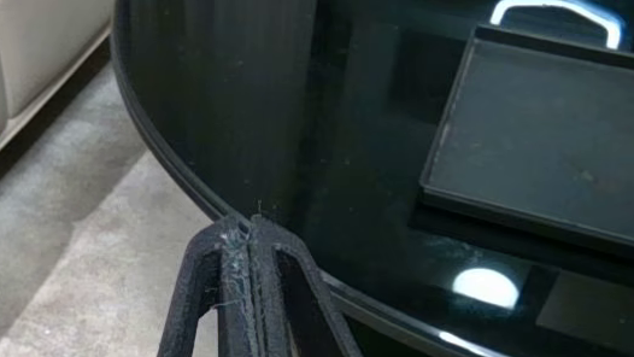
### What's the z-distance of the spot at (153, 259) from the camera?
111.8 centimeters.

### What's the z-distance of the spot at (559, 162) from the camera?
61.9 centimeters.

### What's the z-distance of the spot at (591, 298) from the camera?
51.5 centimeters.

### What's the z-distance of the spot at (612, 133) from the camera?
65.3 centimeters.

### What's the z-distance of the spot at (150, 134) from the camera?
60.8 centimeters.

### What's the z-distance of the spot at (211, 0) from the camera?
78.7 centimeters.

